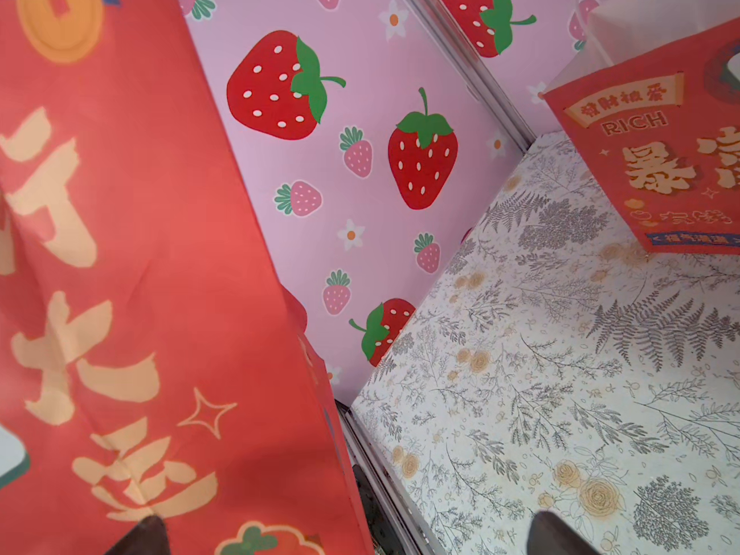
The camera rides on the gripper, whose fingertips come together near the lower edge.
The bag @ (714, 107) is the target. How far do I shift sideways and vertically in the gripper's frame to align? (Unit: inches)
11.9 in right; 3.7 in up.
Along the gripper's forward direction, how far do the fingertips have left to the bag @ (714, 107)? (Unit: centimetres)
29.7 cm.
